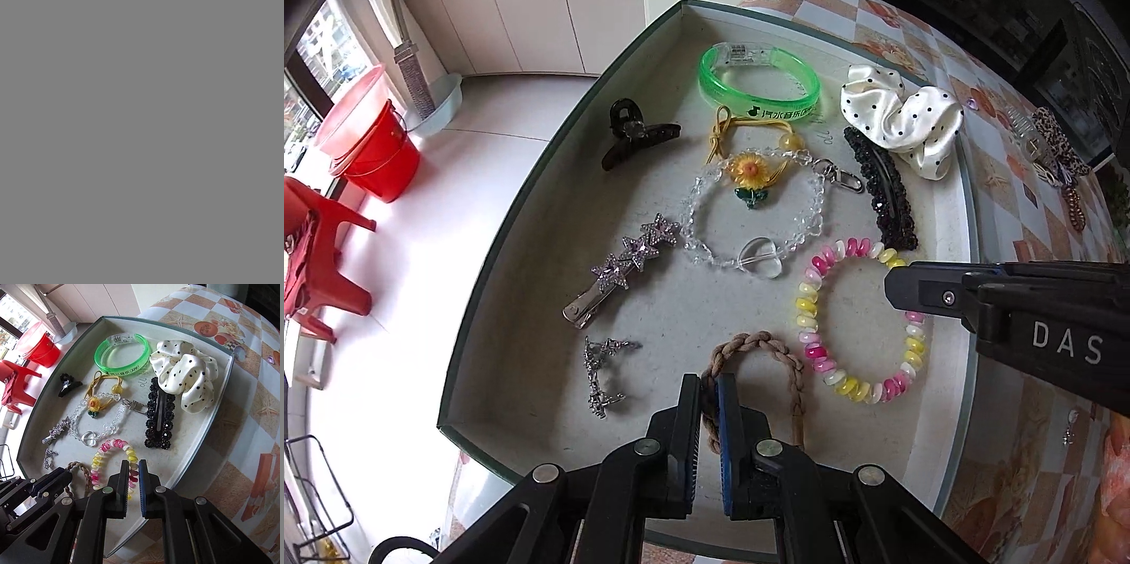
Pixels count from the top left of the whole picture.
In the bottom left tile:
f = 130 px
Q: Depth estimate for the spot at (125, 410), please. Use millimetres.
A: 153 mm.
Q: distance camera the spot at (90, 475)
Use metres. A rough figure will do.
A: 0.15 m.
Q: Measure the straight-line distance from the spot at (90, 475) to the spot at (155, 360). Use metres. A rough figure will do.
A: 0.15 m.
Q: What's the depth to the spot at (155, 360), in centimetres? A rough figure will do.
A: 13 cm.
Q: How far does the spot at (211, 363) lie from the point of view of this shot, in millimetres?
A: 118 mm.
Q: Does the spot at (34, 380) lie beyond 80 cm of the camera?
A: Yep.
